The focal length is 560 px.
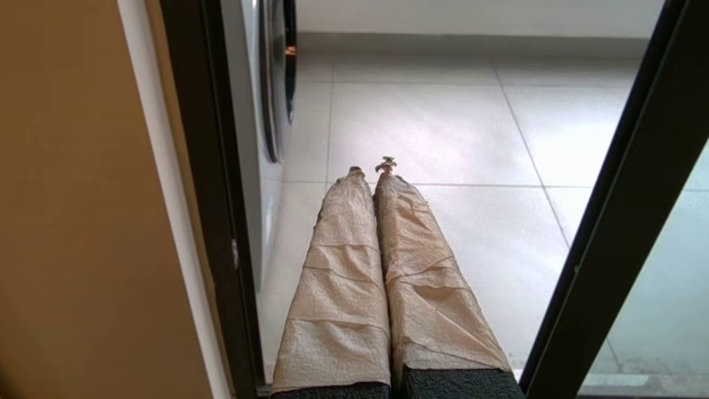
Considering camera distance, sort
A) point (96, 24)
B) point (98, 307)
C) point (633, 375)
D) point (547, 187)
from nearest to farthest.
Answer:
point (96, 24), point (98, 307), point (633, 375), point (547, 187)

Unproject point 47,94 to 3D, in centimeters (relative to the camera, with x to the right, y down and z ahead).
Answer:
(-22.4, -7.7, 40.1)

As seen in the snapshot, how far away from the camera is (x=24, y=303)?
53.3cm

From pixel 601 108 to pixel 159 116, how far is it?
1.610 meters

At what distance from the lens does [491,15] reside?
1964 mm

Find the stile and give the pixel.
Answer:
(641,188)

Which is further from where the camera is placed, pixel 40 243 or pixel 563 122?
pixel 563 122

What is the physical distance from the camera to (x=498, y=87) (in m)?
1.842

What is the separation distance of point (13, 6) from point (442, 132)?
4.652ft

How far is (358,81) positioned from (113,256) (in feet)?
4.723

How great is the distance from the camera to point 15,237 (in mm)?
481

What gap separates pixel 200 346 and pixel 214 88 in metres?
0.277

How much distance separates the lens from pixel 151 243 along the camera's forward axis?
49.7 cm

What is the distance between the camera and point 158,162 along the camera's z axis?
45.2 centimetres

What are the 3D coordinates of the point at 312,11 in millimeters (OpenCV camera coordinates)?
(-145, -641, 1944)

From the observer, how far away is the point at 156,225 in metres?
0.485

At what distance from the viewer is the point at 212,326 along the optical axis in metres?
0.666

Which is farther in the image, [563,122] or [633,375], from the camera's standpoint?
[563,122]
